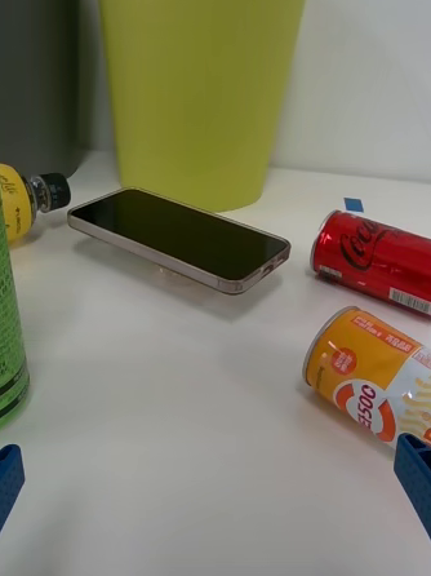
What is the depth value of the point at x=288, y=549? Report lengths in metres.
0.207 metres
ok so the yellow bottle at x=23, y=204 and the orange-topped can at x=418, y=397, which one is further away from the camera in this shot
The yellow bottle
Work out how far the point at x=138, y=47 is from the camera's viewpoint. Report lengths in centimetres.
43.1 centimetres
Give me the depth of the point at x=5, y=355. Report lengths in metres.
0.234 metres
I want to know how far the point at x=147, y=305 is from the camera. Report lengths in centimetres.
35.8 centimetres
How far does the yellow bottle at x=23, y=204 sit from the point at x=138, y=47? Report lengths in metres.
0.165 metres
